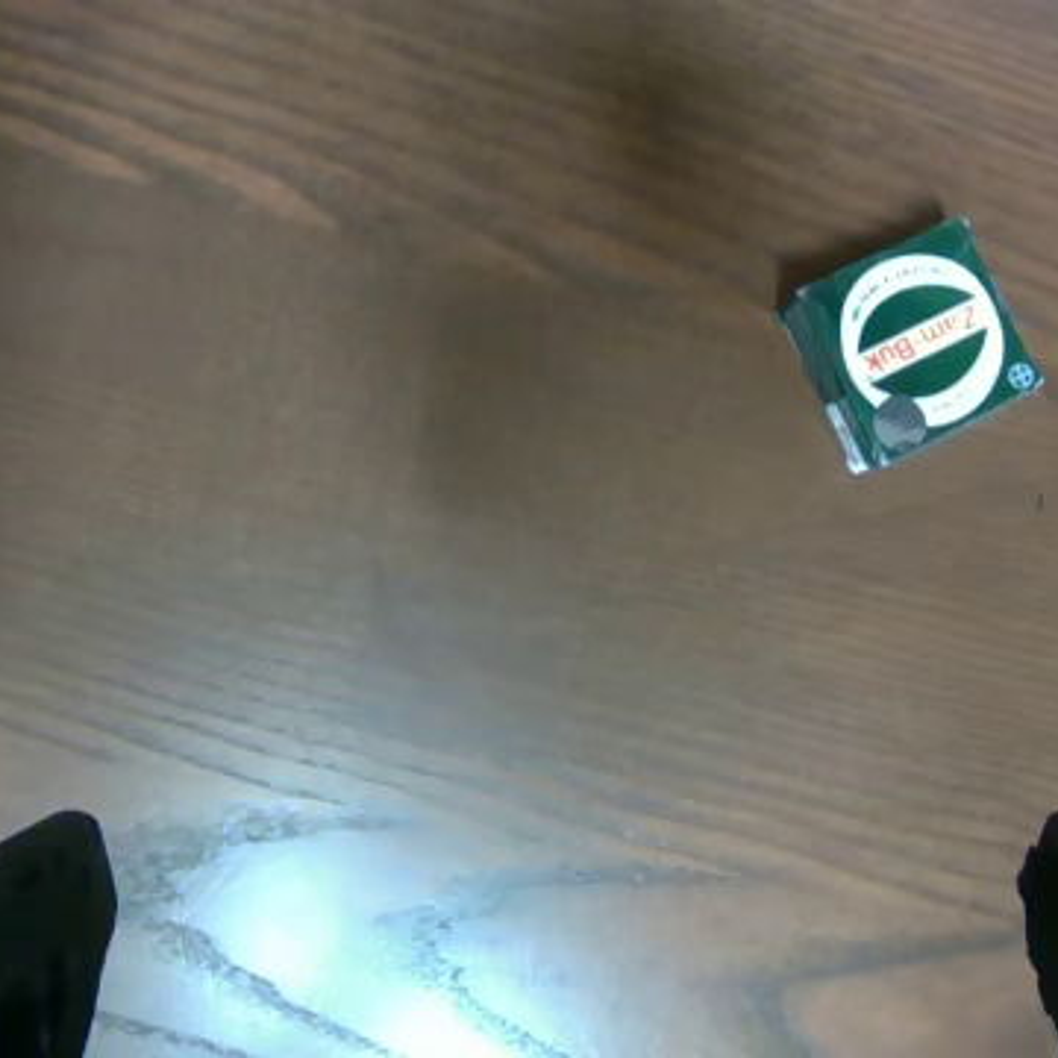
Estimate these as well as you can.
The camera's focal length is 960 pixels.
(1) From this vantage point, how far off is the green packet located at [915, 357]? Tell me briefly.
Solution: The camera is 30.5 cm from the green packet located at [915, 357].
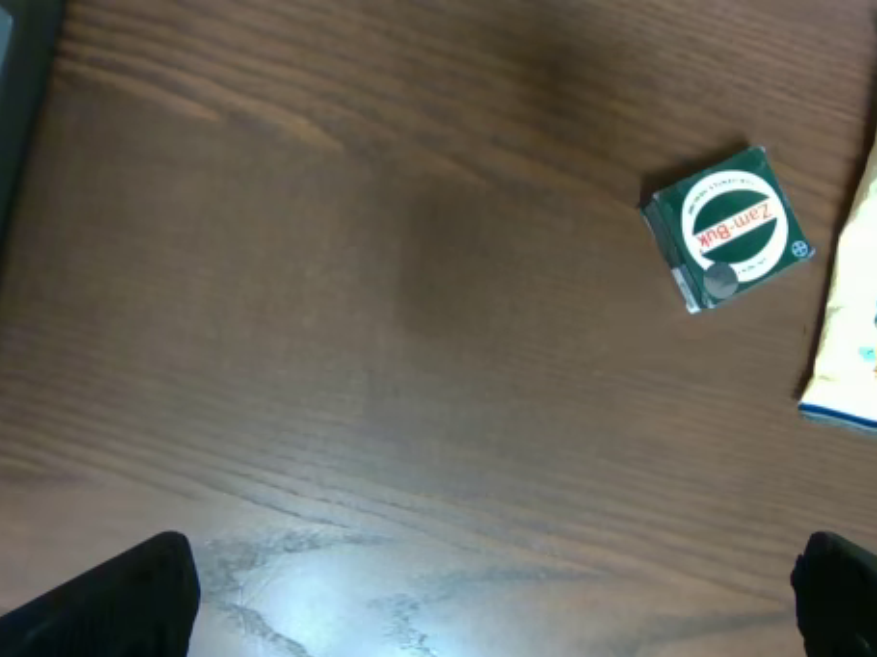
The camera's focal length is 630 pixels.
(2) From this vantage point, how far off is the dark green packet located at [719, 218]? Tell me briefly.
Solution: The camera is 30.2 cm from the dark green packet located at [719, 218].
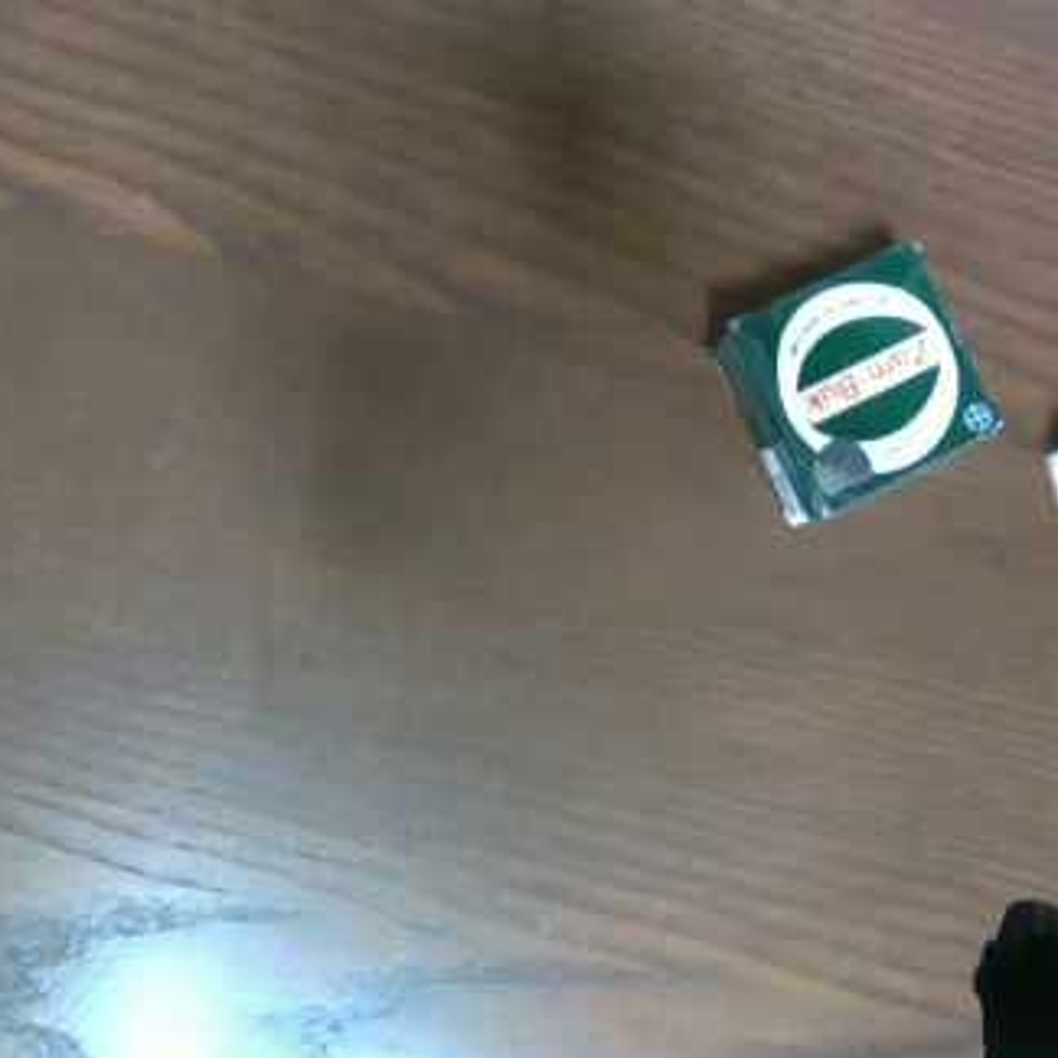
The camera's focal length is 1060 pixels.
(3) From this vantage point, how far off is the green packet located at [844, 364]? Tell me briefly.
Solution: The camera is 30.6 cm from the green packet located at [844, 364].
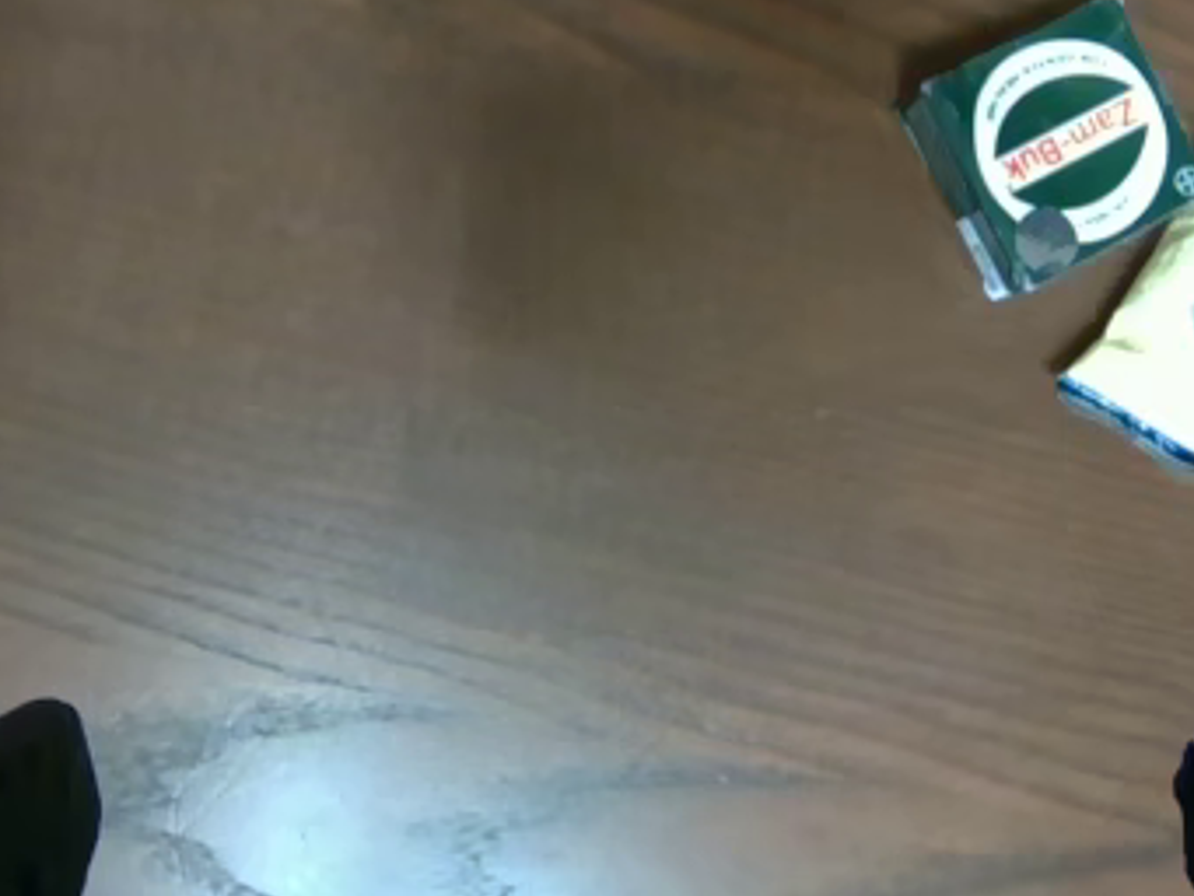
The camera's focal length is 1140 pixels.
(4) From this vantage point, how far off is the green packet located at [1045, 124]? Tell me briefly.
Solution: The camera is 30.6 cm from the green packet located at [1045, 124].
